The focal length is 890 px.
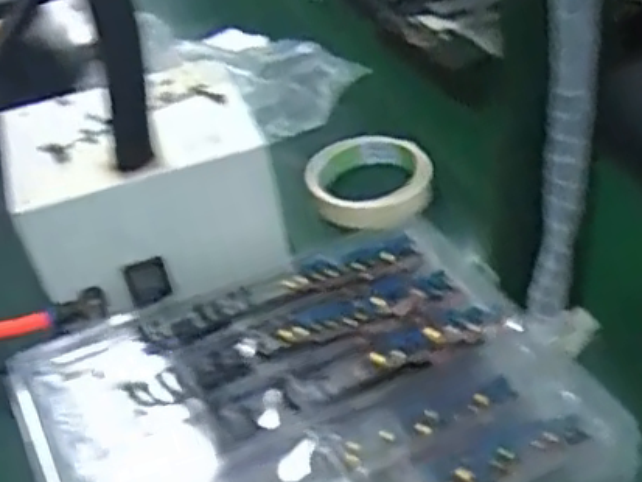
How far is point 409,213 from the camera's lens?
640mm

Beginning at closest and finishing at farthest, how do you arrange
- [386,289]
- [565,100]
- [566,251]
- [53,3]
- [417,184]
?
[565,100], [566,251], [386,289], [417,184], [53,3]

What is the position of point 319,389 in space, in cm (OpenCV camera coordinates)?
(-0.1, 8.1, 48.2)

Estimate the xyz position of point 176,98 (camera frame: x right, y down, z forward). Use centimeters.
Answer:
(-9.7, -9.5, 61.8)

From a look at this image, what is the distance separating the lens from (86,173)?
0.56 meters

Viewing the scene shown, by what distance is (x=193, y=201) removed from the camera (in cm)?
58.6

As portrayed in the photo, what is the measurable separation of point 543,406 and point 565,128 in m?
0.15

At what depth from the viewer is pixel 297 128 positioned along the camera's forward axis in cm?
75.0

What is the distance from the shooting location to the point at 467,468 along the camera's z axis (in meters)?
0.45

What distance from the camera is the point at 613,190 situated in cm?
88.0

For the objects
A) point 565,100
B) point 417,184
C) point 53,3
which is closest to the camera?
point 565,100

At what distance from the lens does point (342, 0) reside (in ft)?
3.27

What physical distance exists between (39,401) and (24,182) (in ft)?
0.46

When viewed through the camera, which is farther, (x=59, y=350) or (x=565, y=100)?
(x=59, y=350)

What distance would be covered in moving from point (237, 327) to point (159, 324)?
0.151ft

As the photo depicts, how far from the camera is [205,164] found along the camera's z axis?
56.2 cm

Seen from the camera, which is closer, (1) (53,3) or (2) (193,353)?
(2) (193,353)

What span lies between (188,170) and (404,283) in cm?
15.0

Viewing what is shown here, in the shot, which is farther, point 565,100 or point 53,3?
point 53,3

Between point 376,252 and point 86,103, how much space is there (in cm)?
22.6

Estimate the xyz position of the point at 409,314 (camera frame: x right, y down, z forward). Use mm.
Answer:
(52, 44, 526)

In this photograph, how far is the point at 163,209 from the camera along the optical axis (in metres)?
0.58

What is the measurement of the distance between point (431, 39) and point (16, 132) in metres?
0.40
